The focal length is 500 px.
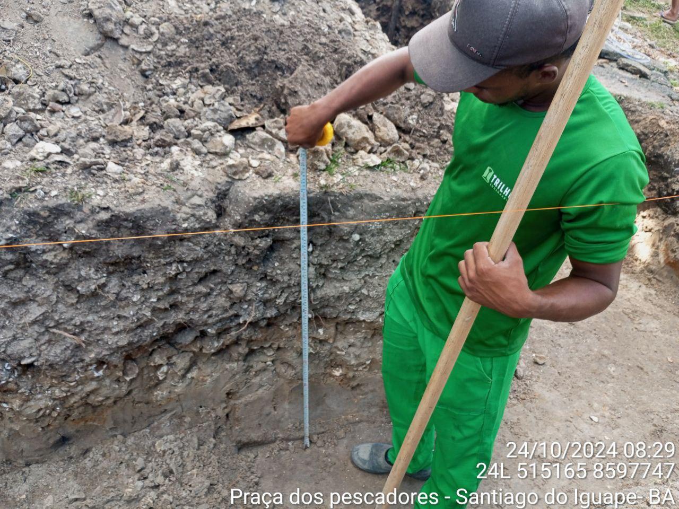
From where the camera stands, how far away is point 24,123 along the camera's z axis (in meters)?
2.42

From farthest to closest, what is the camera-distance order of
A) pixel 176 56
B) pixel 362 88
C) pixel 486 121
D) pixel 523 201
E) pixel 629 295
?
1. pixel 629 295
2. pixel 176 56
3. pixel 362 88
4. pixel 486 121
5. pixel 523 201

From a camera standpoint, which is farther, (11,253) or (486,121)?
(11,253)

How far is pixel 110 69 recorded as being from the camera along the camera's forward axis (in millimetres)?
2816

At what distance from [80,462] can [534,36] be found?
3.01 metres

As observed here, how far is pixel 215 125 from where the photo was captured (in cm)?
270

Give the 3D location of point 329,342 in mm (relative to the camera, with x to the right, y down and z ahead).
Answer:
(-63, 534, 3041)

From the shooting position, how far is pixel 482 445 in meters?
2.10

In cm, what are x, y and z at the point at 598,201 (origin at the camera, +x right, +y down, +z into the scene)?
(73, -15, 141)

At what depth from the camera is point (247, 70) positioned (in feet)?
9.74

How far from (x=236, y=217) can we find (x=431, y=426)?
146cm

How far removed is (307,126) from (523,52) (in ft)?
3.24

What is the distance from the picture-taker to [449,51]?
4.77 ft

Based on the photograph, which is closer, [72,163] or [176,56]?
[72,163]

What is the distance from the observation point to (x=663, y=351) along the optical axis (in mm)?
3887

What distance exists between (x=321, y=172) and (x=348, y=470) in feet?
6.01

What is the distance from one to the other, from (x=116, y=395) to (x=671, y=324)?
4.18 metres

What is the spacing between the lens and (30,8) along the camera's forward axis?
9.13ft

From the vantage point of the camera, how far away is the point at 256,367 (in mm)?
2994

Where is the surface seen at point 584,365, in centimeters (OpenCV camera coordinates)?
(183, 83, 373)

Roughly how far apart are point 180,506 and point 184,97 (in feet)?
7.45

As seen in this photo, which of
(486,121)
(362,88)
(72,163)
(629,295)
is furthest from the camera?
(629,295)

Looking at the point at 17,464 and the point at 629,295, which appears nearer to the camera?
the point at 17,464
